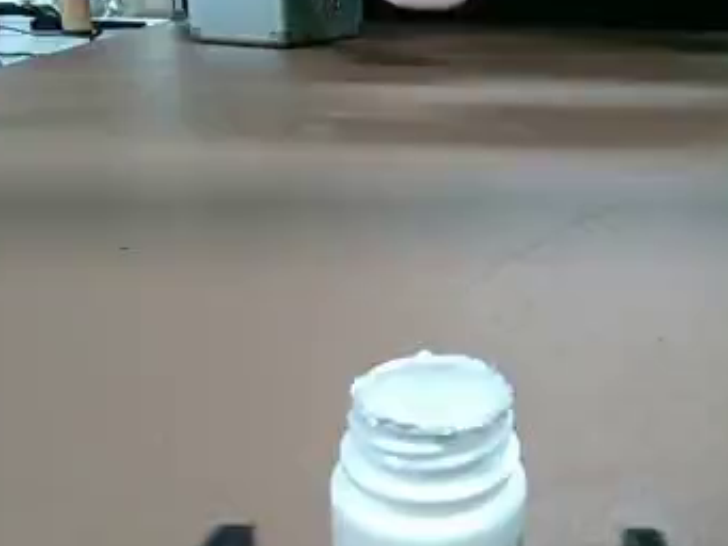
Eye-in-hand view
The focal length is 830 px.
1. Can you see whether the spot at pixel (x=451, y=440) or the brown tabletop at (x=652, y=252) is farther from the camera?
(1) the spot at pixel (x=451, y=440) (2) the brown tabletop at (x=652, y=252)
2
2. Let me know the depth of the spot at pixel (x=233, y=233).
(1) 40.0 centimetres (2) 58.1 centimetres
1
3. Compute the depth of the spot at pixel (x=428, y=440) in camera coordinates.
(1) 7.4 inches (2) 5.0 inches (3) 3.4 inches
2
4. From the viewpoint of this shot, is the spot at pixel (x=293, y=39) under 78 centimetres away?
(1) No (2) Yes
1
